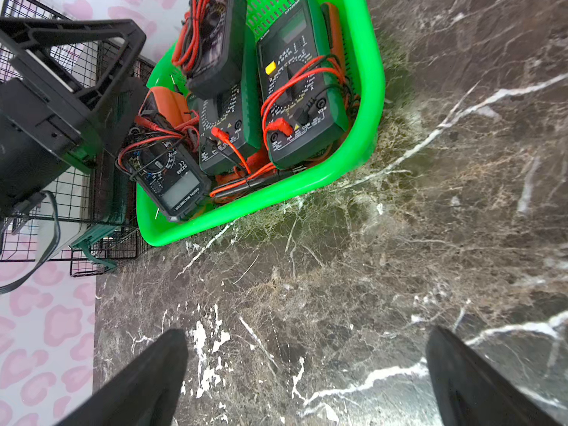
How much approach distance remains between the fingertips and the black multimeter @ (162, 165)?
210 millimeters
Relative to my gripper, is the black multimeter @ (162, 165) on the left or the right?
left
